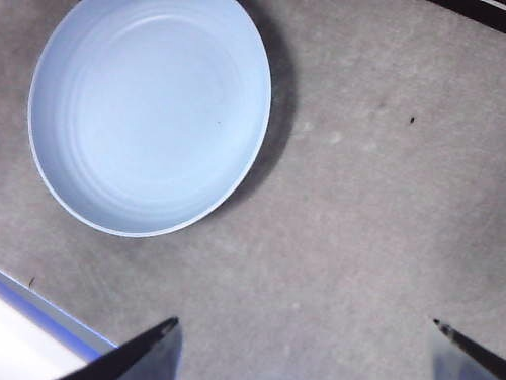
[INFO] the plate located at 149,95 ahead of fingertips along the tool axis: 26.5 cm
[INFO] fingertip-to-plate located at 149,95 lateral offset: 12.8 cm to the left
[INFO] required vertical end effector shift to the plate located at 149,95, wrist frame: 4.9 cm up
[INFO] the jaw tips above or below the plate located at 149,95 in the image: below
